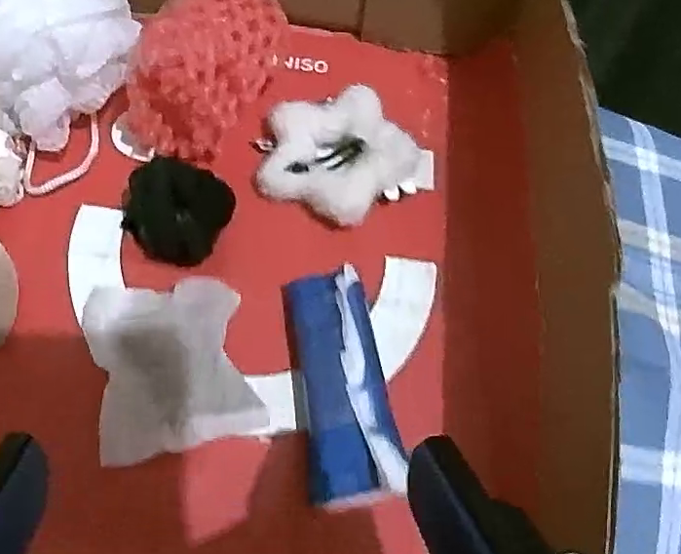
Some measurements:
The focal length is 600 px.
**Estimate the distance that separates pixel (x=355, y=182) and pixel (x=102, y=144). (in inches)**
4.2 inches

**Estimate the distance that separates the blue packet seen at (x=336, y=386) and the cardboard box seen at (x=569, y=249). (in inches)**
3.3 inches

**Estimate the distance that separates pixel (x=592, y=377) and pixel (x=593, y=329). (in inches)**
0.5 inches

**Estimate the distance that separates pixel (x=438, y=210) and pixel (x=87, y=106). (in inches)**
5.8 inches

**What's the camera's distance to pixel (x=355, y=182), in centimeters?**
22.3 centimeters

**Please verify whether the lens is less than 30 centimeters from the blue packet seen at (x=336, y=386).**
yes

